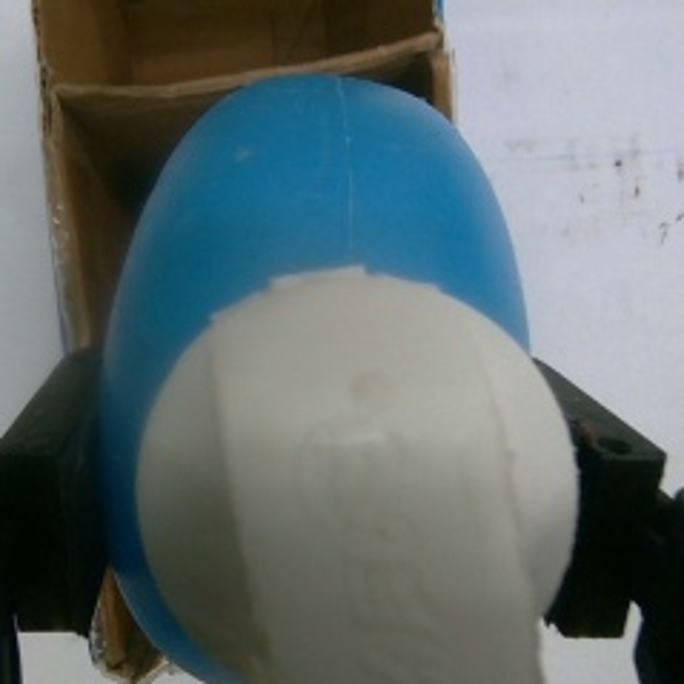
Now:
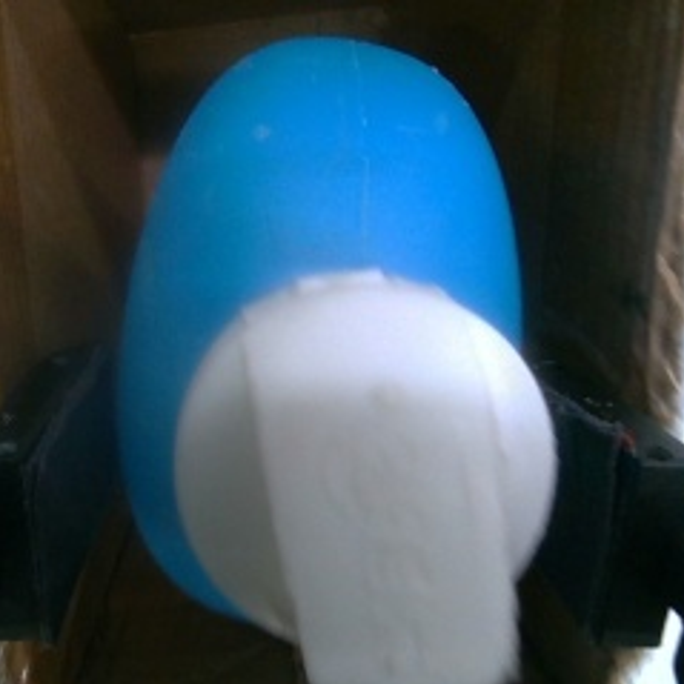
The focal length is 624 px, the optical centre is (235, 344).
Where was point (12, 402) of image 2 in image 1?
on the gripper
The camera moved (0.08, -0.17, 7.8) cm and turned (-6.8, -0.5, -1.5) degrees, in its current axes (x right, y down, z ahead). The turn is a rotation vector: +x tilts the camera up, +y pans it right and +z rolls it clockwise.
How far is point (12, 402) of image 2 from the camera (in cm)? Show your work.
In image 1: it moves with the camera, so can't triangulate
Depth ≈ 7.8 cm
